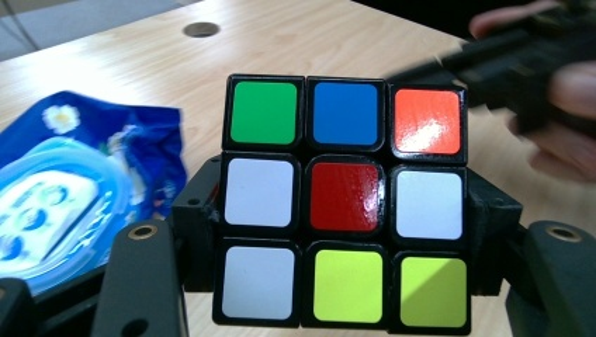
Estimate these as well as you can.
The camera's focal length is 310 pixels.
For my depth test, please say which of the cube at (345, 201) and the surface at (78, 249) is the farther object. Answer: The surface at (78, 249), it's more distant.
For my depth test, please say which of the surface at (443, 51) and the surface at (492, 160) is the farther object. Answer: The surface at (443, 51), it's more distant.
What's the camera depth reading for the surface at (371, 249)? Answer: Depth: 74 millimetres.
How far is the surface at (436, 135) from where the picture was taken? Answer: It's roughly 77 millimetres from the lens.
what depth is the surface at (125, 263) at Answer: I'd estimate 60 millimetres.
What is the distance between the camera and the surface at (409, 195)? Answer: Depth: 75 millimetres.
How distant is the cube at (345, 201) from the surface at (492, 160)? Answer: About 257 millimetres, straight-line.
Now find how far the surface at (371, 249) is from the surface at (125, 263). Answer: About 54 millimetres, straight-line.
